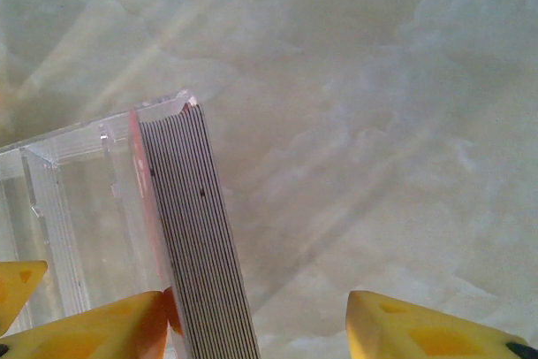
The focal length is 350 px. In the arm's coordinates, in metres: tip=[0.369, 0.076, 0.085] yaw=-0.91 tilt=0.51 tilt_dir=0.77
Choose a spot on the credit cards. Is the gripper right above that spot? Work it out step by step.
Credit cards: pixel (198, 255)
Spot straight below the gripper: (258, 307)
Gap right in the picture ≈ -0.015 m
Gap up in the picture ≈ 0.014 m
Picture right, in the arm's axes = (cos(yaw), sin(yaw)) = (cos(-0.91), sin(-0.91)) = (0.614, -0.790)
Picture up, in the arm's axes = (-sin(yaw), cos(yaw)) = (0.790, 0.614)
Move = gap right · picture right + gap up · picture up = -0.015 · (0.614, -0.790) + 0.014 · (0.790, 0.614) = (0.002, 0.020) m
New position = tip + move = (0.369, 0.076) + (0.002, 0.020) = (0.371, 0.096) m
Length of the move = √(0.002² + 0.020²) = 0.02010 m
Lined up (within 0.02 m)? 0.02010 ≥ 0.02, so no
